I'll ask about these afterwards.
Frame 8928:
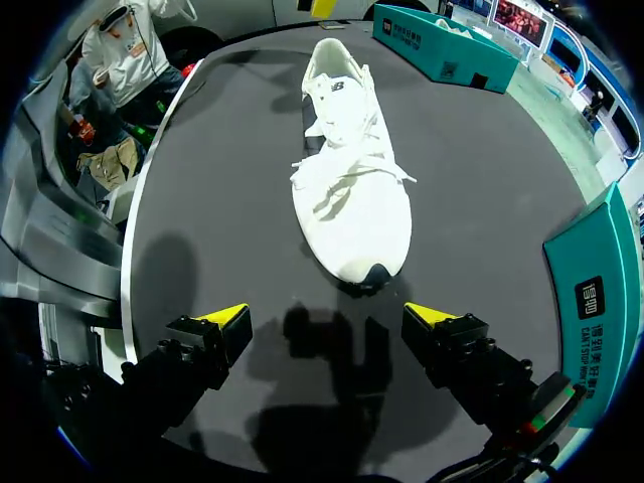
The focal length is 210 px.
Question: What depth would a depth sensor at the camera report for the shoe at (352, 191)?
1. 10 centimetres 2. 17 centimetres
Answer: 2

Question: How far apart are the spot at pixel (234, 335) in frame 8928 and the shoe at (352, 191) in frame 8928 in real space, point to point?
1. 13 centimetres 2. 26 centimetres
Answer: 1

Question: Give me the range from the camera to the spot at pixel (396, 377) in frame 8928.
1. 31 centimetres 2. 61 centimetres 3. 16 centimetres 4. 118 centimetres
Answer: 3

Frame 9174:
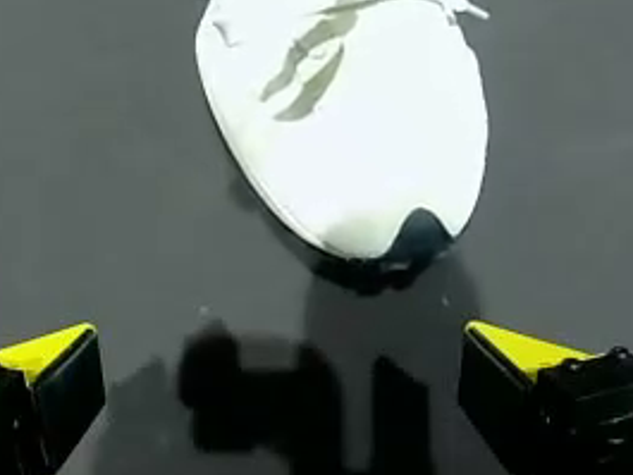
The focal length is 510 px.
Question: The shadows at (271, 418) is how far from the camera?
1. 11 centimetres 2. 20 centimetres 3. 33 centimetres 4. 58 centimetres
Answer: 2

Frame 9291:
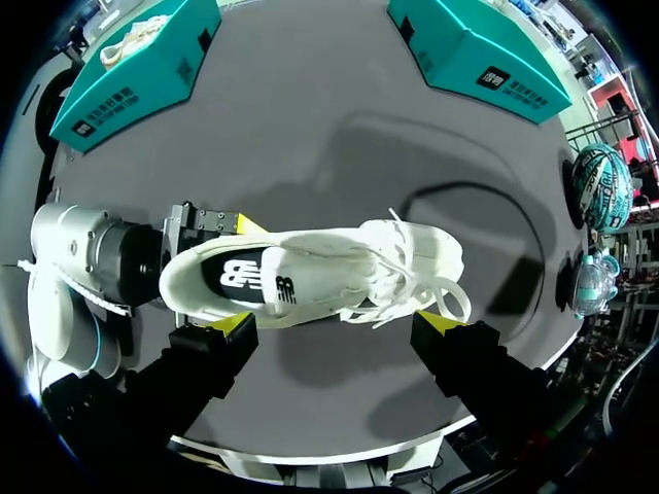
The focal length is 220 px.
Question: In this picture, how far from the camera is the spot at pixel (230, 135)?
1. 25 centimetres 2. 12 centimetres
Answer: 1

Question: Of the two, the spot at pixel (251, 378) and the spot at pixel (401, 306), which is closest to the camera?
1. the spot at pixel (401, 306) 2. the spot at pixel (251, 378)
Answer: 1

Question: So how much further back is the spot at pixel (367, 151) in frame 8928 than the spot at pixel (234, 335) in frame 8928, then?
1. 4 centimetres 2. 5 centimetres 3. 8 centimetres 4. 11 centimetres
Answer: 3

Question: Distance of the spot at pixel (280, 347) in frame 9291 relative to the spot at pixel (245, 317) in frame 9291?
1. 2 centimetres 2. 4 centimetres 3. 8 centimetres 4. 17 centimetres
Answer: 4

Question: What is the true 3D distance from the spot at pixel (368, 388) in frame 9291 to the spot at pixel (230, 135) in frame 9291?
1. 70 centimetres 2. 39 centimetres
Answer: 2

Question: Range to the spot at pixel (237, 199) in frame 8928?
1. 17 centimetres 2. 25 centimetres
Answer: 2

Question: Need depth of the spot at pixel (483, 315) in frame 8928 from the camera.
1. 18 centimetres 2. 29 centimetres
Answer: 1

